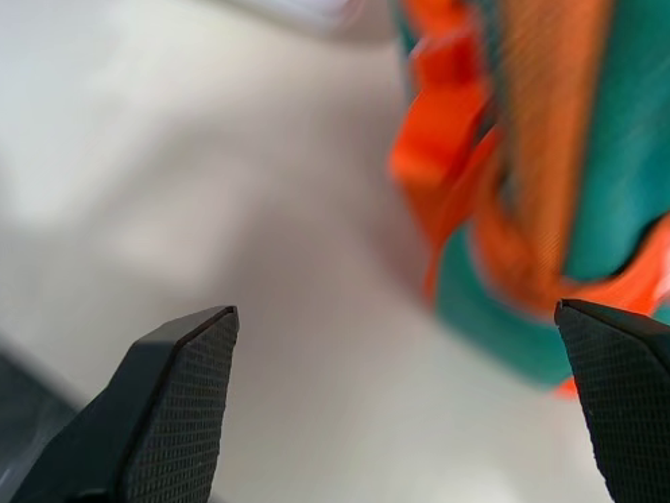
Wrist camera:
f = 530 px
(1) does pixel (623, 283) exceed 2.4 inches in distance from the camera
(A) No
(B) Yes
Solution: B
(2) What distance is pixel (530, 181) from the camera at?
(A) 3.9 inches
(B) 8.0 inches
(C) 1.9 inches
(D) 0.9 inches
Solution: A
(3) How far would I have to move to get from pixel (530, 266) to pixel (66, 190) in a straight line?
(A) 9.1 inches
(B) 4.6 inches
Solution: A
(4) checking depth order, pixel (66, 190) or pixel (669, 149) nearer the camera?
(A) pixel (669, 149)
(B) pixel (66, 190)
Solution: A
